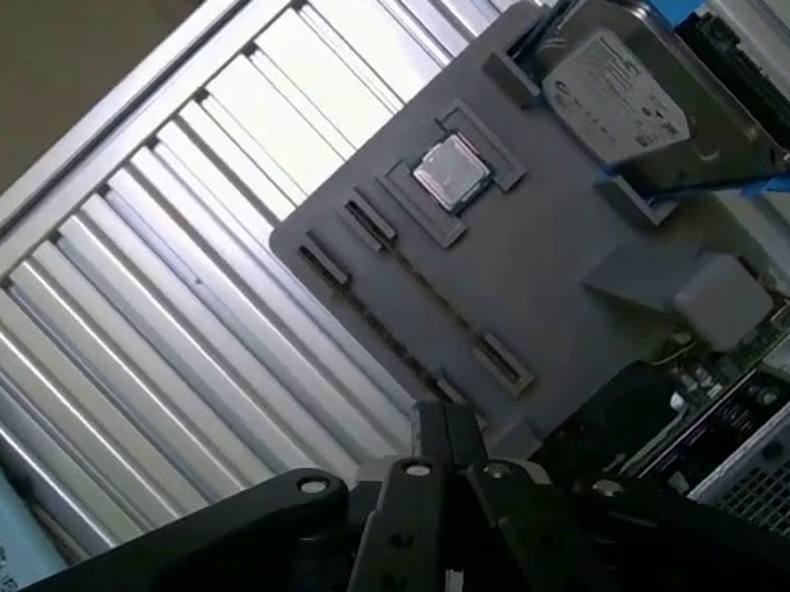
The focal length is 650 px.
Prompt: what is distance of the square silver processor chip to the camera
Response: about 0.360 metres

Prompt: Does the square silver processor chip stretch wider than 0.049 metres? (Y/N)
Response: N

